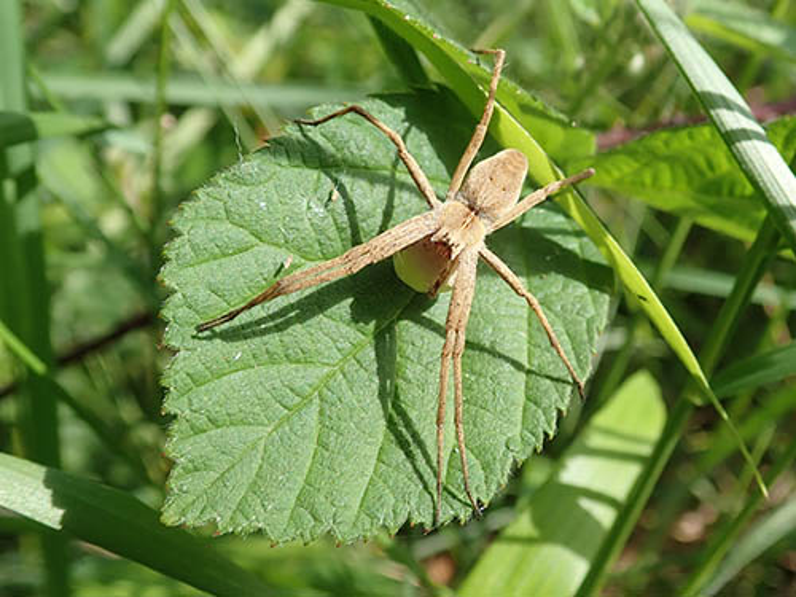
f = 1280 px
### What is the distance between the camera and the green leaf at pixel (357, 339)?
(A) 12.1 cm
(B) 5.9 cm
(C) 25.1 cm
(D) 52.1 cm
(A)

### What is the distance between the camera and the surface at (220, 311)?
(A) 11.8 cm
(B) 21.3 cm
(C) 38.4 cm
(D) 69.4 cm
(A)

### The surface at (333, 441) is how far from the camera?
(A) 11.5 cm
(B) 5.7 cm
(A)

### How far away does the surface at (215, 382) sit from the point where this was shot?
(A) 1.2 cm
(B) 5.4 cm
(C) 11.4 cm
(D) 2.6 cm
(C)

### What's the depth to the tan spider at pixel (441, 250)?
(A) 4.6 cm
(B) 7.7 cm
(C) 12.9 cm
(D) 2.8 cm
(C)

### What distance separates the surface at (295, 287) from the camera?
(A) 20.5 cm
(B) 12.1 cm
(B)

